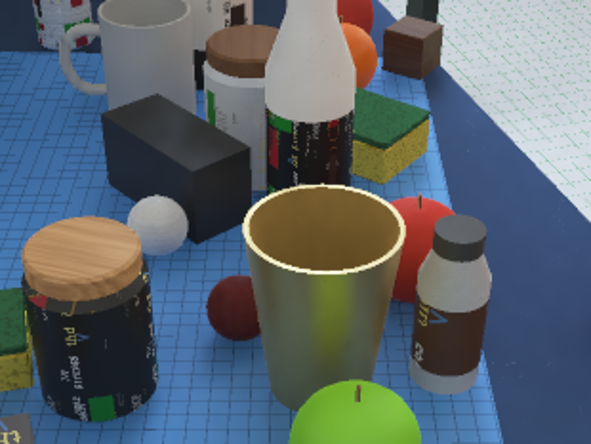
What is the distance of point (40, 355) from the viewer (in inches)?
23.50

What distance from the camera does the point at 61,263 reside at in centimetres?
57.1

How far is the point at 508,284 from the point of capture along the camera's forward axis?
0.738m

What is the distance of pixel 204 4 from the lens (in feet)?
3.072

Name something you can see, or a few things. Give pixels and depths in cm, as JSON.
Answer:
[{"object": "cup", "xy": [321, 307], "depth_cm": 56.5}, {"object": "ball", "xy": [159, 225], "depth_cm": 73.4}]

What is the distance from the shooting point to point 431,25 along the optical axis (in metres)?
1.009

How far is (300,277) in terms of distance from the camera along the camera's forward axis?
55.3cm

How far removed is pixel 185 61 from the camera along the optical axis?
90.3cm
